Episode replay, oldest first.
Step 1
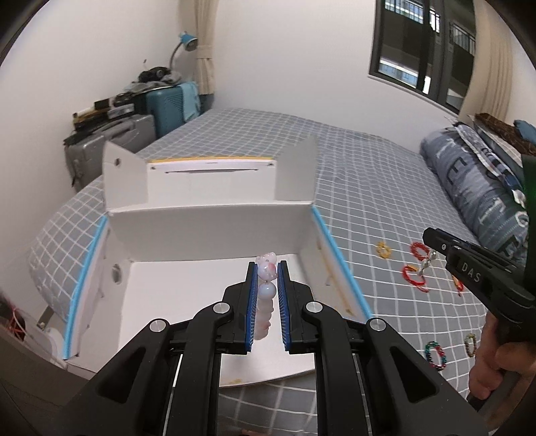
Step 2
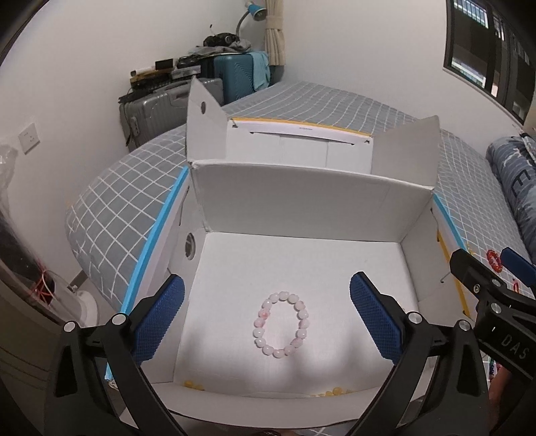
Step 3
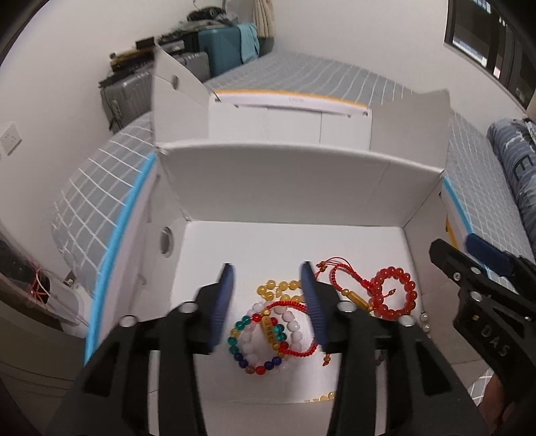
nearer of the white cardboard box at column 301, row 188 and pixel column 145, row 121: The white cardboard box at column 301, row 188
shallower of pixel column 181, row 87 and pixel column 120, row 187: Pixel column 181, row 87
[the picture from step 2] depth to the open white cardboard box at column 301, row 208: 0.260m
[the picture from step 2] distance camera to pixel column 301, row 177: 0.227m
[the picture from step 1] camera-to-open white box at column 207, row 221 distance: 0.301m
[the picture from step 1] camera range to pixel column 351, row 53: 0.811m
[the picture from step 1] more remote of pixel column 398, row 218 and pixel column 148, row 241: Pixel column 398, row 218
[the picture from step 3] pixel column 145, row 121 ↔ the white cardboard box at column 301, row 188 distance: 0.474m
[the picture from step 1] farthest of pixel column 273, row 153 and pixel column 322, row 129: Pixel column 322, row 129
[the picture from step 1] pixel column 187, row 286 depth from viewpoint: 0.310m
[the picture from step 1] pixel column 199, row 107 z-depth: 1.111m
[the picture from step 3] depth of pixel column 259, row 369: 0.162m
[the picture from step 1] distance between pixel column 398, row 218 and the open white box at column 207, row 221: 0.559m
